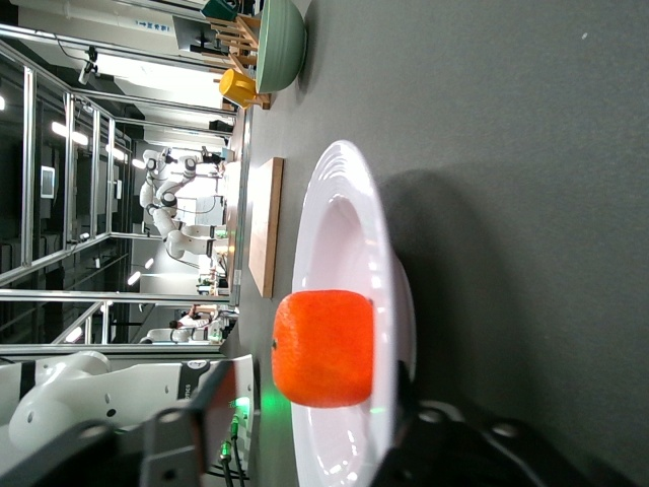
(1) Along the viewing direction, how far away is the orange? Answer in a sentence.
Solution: Relative to the camera, the orange sits at a depth of 0.185 m.
